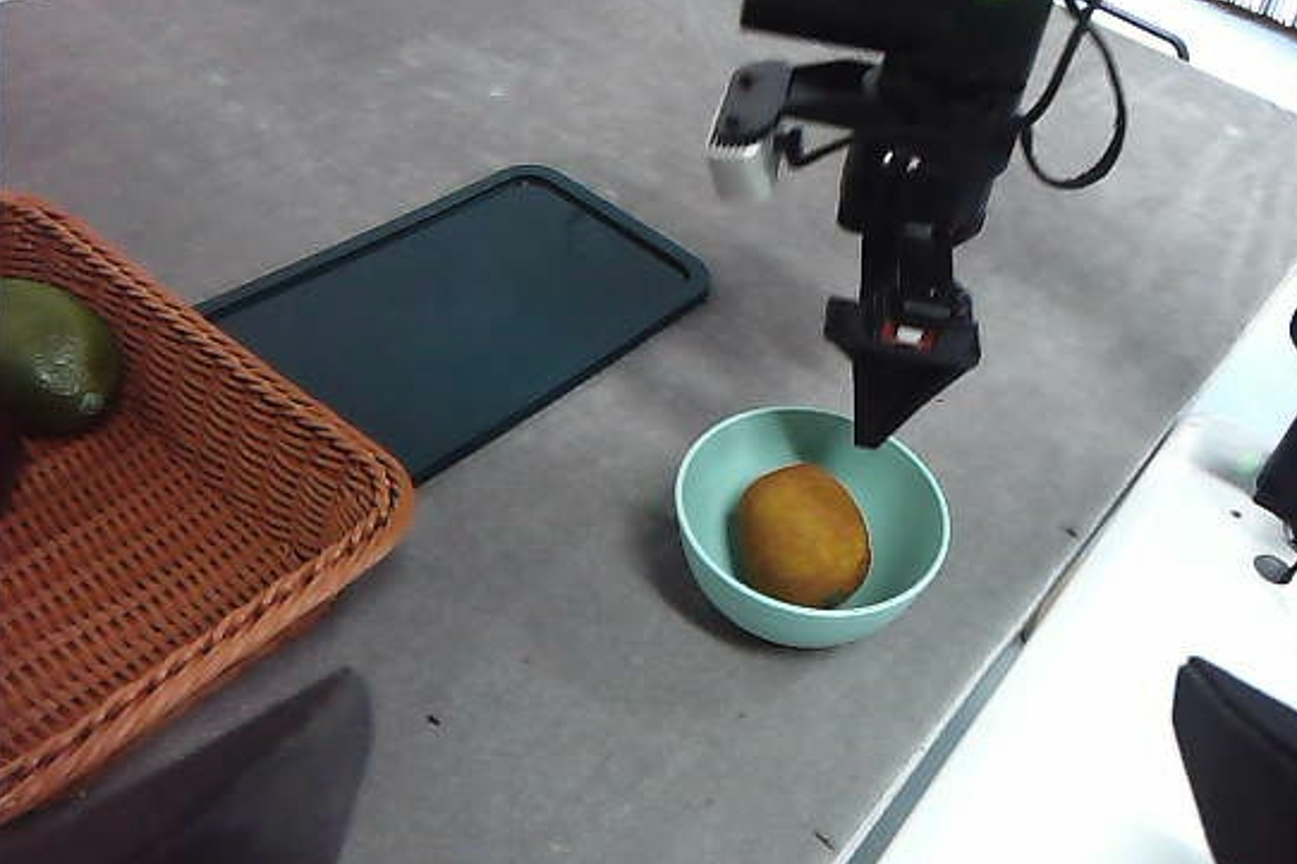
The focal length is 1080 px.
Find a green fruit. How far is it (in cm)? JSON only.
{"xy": [44, 355], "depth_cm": 44.8}
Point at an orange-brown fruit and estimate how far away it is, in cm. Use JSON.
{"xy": [802, 532], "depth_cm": 46.8}
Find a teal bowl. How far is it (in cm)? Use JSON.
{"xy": [711, 566], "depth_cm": 44.0}
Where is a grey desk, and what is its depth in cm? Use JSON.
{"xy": [355, 72], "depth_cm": 75.0}
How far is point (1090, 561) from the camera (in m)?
0.545
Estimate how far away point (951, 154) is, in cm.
41.8
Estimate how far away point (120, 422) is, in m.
0.487
